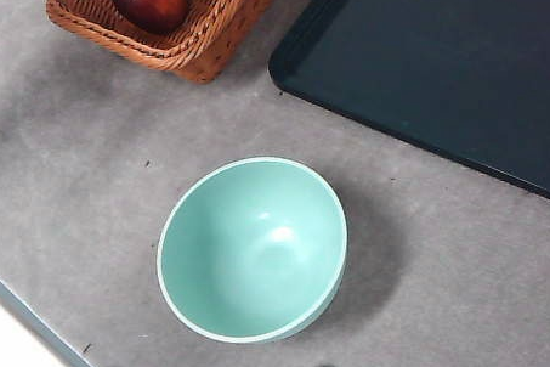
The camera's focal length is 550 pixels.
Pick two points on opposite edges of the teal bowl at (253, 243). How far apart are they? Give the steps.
Real span ≈ 11.3 cm
Edges: (158, 250), (345, 250)
Span in pixels = 345 - 158 = 187 px
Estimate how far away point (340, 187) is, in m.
0.381
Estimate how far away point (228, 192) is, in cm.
36.1
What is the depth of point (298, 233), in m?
0.365
